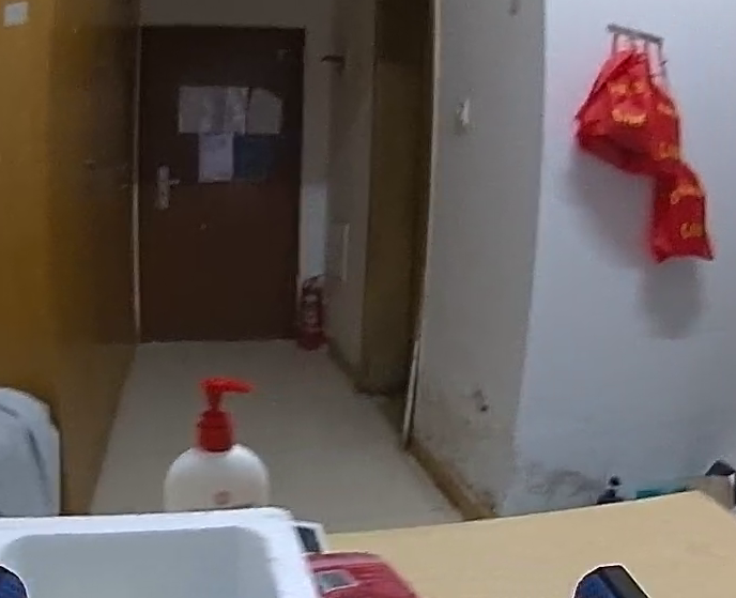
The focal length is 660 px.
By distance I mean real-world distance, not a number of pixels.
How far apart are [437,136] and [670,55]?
0.961 metres

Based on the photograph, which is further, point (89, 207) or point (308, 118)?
point (308, 118)

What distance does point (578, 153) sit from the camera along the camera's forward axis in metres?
1.734

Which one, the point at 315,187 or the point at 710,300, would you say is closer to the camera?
the point at 710,300

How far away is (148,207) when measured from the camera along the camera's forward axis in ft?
13.010

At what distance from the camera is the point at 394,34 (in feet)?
9.856

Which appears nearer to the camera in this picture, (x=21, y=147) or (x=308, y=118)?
(x=21, y=147)

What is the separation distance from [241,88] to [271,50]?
31.5cm

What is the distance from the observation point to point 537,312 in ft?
5.873

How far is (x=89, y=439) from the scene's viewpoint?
205.1cm

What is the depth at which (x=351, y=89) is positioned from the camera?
3.574m

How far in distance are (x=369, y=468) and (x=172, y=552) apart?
88.26 inches

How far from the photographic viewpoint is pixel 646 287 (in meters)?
1.872

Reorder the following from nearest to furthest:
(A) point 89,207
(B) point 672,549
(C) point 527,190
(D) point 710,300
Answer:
(B) point 672,549
(C) point 527,190
(D) point 710,300
(A) point 89,207

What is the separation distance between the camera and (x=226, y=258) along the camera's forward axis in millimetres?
4151

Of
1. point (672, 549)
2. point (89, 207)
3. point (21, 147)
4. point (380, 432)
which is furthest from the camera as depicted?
point (380, 432)

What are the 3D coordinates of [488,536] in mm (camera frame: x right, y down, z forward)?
(128, 241, 640)

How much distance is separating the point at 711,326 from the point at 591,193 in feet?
2.178

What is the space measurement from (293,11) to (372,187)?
1626 millimetres

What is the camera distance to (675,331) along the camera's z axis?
1931mm

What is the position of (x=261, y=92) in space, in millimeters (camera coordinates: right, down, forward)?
(-650, -1328, 4029)

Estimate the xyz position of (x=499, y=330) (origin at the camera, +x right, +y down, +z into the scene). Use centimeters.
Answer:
(39.6, 8.9, 196.5)

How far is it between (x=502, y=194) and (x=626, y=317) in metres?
0.520
